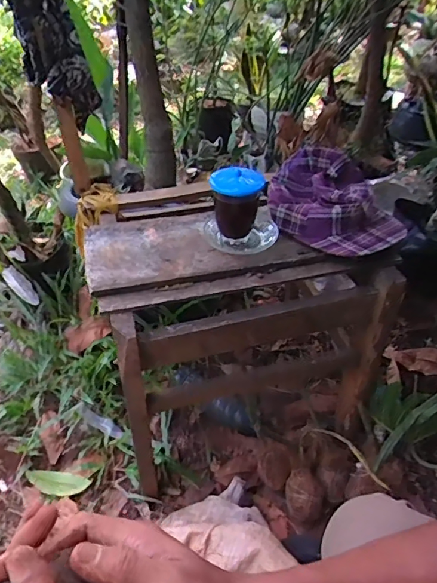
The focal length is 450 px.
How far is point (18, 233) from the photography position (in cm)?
124.3

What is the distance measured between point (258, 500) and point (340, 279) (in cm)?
47.0

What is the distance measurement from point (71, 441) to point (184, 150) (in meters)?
1.47

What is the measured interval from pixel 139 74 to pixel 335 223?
2.174ft

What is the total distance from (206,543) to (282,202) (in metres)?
0.58

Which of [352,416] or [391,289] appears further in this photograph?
[352,416]

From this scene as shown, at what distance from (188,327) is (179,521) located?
38.2cm

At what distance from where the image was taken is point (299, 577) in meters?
0.29

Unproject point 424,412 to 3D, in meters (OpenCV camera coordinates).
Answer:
(0.385, 0.226, 0.849)

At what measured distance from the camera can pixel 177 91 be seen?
1946mm

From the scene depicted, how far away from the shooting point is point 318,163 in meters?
0.85

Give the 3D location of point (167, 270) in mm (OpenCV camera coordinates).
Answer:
(-76, -31, 681)

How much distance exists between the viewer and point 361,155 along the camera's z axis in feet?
6.60

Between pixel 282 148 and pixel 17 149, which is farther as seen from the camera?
pixel 17 149

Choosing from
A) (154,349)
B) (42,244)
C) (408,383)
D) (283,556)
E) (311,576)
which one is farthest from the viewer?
(42,244)

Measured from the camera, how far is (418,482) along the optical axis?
92.1cm

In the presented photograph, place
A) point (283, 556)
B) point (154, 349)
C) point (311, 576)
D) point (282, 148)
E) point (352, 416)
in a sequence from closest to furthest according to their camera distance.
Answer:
point (311, 576), point (154, 349), point (283, 556), point (352, 416), point (282, 148)

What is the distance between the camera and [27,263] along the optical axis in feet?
3.91

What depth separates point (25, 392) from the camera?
1062 millimetres

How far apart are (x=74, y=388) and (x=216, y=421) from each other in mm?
339

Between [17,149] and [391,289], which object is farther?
[17,149]

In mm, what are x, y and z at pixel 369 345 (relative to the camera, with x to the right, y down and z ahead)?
(259, 93, 782)

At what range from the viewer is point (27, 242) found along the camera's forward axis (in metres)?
1.26
